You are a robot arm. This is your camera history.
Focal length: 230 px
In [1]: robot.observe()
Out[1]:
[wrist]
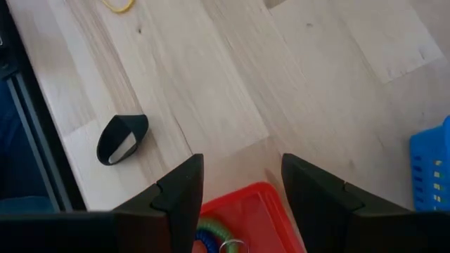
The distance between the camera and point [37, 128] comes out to 22.8 centimeters.
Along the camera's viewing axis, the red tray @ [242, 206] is 18.9 centimeters out.
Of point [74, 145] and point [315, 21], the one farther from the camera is point [74, 145].
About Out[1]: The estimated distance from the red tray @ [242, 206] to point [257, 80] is 10.6 centimeters.
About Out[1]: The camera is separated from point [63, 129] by 22.7 centimeters.
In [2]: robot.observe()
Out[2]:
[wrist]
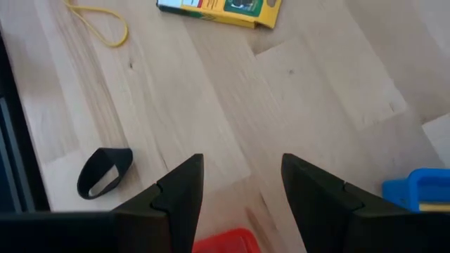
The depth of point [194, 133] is 20.6 centimeters.
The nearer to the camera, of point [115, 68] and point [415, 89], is point [415, 89].
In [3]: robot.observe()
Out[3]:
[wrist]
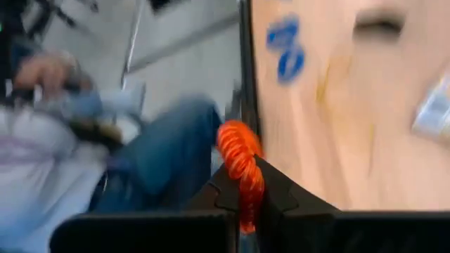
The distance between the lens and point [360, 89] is 29.4 centimeters.
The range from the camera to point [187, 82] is 172.3 centimeters.
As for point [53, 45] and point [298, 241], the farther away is point [53, 45].
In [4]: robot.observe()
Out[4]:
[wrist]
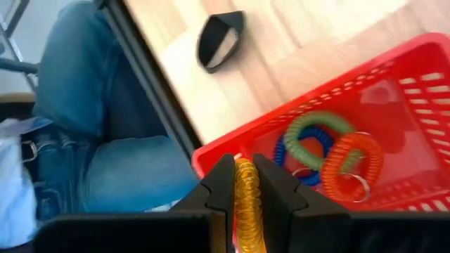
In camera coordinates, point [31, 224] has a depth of 55.5 centimeters.
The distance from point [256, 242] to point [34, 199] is 67.7 centimeters.
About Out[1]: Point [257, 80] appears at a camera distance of 19.3 centimeters.
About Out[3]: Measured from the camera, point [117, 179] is 67.8 centimeters away.
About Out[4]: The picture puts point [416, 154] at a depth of 15.4 centimeters.
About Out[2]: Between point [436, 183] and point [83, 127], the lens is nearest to point [436, 183].
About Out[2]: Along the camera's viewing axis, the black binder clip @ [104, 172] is 21.0 centimeters out.
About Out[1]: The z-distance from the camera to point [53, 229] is 3.5 centimeters.
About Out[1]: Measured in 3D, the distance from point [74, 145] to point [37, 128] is 4.5 centimeters.
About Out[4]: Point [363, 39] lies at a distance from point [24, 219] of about 74.7 centimeters.
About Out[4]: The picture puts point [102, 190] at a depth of 58.8 centimeters.
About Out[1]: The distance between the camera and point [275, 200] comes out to 18.5 centimeters.
